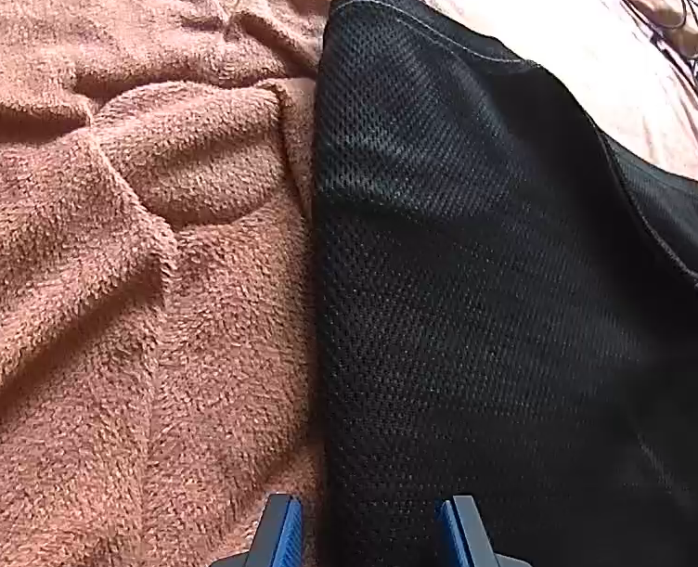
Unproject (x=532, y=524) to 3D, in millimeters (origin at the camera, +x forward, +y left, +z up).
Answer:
(129, -47, -60)

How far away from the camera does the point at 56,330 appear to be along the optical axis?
0.098 metres

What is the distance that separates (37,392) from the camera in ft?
0.314

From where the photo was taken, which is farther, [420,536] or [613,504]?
[613,504]

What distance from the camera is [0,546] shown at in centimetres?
7.9

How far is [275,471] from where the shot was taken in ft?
0.376

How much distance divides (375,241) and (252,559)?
78 millimetres

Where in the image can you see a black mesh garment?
(500, 323)

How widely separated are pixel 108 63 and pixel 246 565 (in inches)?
4.85

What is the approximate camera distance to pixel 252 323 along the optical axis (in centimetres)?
12.7

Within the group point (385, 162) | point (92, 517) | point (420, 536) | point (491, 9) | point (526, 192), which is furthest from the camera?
point (491, 9)

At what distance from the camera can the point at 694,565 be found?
0.531 ft

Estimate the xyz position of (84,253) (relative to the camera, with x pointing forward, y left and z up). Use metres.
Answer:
(0.109, 0.055, 0.007)

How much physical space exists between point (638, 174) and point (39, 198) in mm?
228

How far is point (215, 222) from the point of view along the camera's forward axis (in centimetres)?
13.6

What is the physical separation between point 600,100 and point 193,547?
0.333m

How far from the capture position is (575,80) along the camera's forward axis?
1.011 feet

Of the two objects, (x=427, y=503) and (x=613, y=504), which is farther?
(x=613, y=504)
